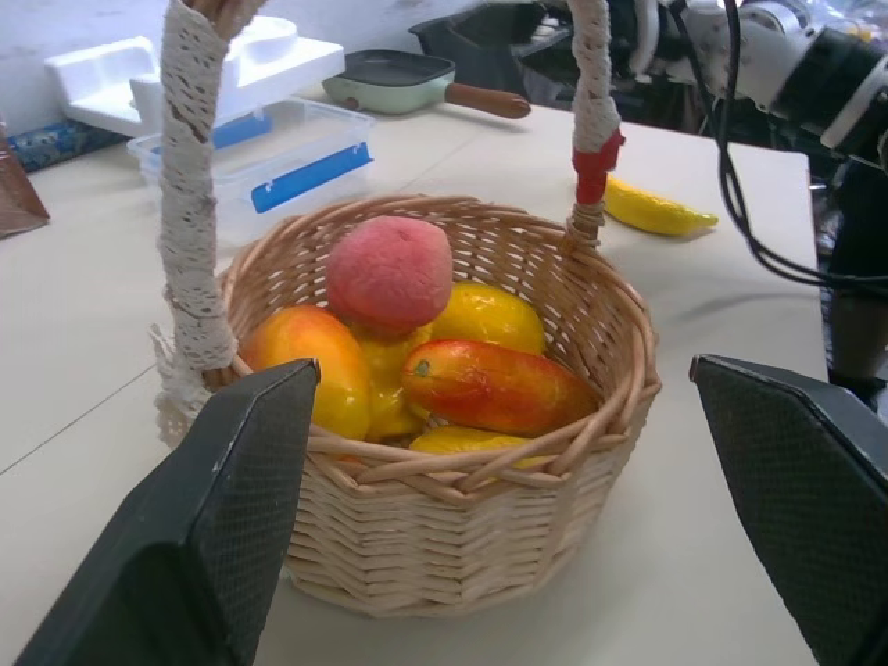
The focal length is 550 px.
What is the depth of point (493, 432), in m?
0.249
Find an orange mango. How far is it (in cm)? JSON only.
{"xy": [476, 385], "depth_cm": 24.2}
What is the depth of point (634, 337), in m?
0.238
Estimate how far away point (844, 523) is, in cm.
6.3
